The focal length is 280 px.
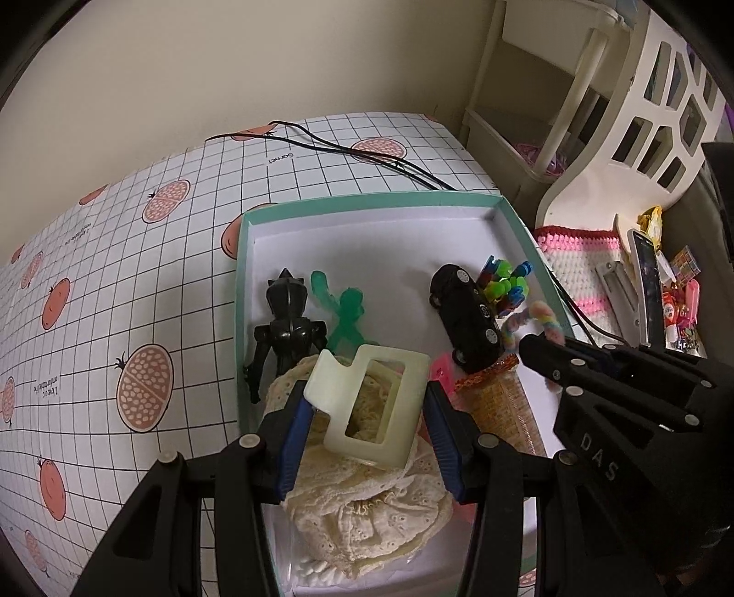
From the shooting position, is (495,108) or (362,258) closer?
(362,258)

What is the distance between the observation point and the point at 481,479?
0.07m

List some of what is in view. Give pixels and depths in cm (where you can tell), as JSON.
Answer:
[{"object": "cream lace cloth", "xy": [367, 505]}, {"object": "green-rimmed white box", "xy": [367, 200], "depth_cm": 21.4}]

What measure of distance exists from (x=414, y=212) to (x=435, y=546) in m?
0.26

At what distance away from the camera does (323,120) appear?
0.32 meters

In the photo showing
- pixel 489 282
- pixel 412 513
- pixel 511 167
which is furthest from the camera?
pixel 511 167

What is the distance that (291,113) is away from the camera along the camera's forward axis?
0.34 m

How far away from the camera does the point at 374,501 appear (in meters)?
0.10

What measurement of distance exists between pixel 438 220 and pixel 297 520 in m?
0.24

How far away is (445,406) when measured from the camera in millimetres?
98

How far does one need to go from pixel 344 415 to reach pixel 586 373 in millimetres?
105

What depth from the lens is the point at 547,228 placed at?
0.25 m

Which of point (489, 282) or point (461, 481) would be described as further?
point (489, 282)

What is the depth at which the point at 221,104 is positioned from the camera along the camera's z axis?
0.940 ft

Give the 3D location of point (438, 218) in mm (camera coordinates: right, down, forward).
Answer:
(65, -88, 239)

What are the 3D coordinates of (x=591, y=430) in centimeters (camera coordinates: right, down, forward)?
(7.0, 3.6, 6.1)

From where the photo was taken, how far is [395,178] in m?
0.27

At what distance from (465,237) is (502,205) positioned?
51mm
